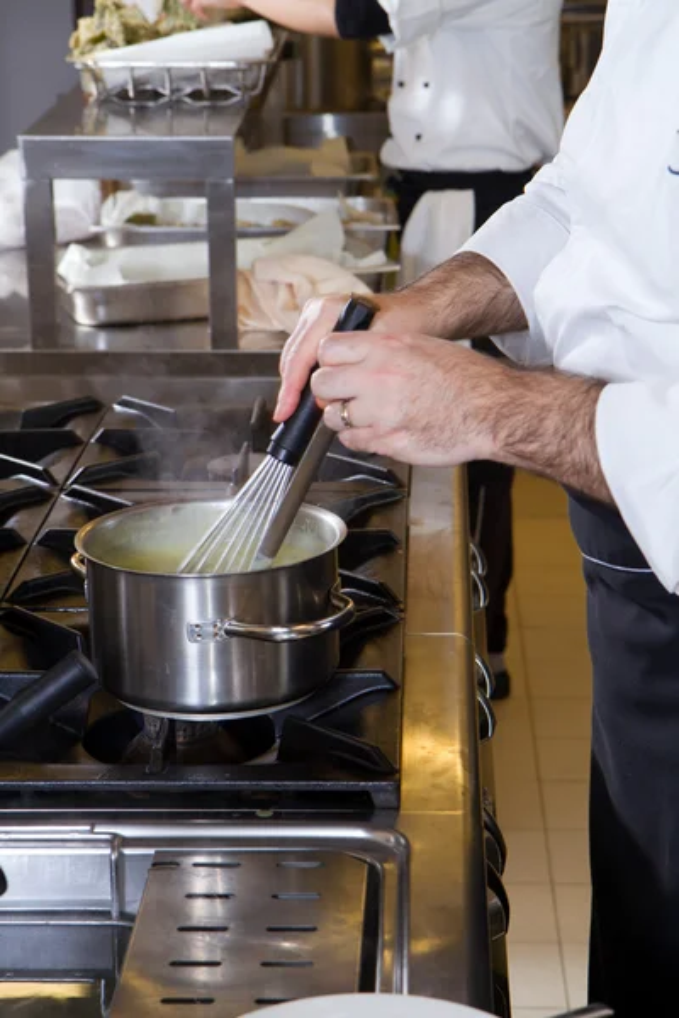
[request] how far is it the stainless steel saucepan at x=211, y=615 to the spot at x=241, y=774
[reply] About 0.14 m
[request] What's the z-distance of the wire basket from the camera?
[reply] About 3.16 m
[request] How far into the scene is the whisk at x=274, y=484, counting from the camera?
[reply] About 2.05 m
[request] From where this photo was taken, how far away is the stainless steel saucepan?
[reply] About 1.89 m
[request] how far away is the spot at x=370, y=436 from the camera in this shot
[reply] About 1.96 m
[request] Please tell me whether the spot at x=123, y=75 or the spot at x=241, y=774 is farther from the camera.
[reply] The spot at x=123, y=75
